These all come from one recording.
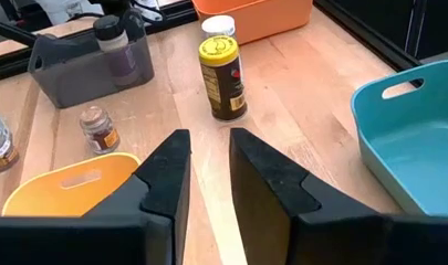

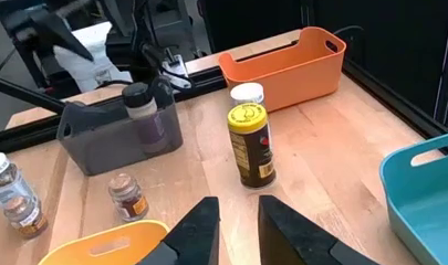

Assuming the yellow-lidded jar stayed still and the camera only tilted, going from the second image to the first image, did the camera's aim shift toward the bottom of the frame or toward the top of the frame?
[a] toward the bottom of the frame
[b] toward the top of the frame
[a] toward the bottom of the frame

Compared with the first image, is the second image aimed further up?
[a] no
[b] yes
[b] yes

